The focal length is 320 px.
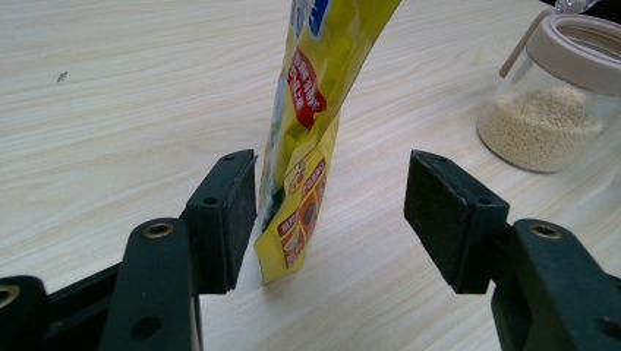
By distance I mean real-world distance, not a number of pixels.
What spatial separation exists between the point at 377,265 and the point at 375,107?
15.6cm

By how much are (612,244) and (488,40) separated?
0.999 ft

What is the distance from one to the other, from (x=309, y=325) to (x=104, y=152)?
0.602ft

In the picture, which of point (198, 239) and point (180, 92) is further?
point (180, 92)

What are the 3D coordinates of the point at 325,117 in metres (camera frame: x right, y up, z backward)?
(0.004, 0.013, -0.072)

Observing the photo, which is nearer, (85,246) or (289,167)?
(289,167)

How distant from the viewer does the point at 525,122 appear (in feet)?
0.776

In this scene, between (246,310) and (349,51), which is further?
(246,310)

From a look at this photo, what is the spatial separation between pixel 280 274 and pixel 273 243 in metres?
0.036

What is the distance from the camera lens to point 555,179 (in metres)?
0.253

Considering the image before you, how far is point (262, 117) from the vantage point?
0.871 feet

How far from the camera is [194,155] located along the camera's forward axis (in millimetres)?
230

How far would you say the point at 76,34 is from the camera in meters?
0.322

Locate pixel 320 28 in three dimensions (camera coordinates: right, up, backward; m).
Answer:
(0.002, 0.030, -0.064)

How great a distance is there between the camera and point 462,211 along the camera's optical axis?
0.256 feet

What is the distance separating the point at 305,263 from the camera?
0.184 m

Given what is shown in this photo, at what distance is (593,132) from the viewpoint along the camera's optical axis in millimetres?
224
